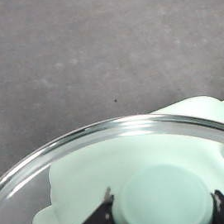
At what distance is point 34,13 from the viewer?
53.4 centimetres

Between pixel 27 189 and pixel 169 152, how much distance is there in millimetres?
67

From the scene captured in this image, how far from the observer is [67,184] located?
6.97 inches

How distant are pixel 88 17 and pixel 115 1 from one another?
0.050 metres

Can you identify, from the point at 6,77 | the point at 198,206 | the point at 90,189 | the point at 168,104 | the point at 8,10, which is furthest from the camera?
the point at 8,10

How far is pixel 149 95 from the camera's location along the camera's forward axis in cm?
44.1

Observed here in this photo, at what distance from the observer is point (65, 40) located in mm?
502

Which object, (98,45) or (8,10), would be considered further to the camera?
(8,10)

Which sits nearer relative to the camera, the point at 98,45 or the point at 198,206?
the point at 198,206

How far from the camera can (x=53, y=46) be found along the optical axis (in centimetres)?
49.5

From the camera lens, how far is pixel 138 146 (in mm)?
183

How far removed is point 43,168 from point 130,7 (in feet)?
1.326

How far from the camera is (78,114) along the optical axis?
16.89 inches

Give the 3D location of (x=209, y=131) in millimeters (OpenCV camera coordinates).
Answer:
(48, 10, 181)

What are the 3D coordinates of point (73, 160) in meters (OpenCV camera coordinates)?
(-0.018, 0.023, 0.179)

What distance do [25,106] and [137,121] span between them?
0.910 feet

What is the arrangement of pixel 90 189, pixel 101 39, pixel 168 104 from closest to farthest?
pixel 90 189, pixel 168 104, pixel 101 39

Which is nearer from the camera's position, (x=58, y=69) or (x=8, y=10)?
(x=58, y=69)

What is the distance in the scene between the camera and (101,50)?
0.488m

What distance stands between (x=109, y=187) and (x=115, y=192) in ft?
0.055

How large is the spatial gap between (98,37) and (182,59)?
115 millimetres

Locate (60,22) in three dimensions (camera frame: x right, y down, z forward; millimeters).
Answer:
(-68, -120, 522)

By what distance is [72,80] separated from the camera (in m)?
0.460
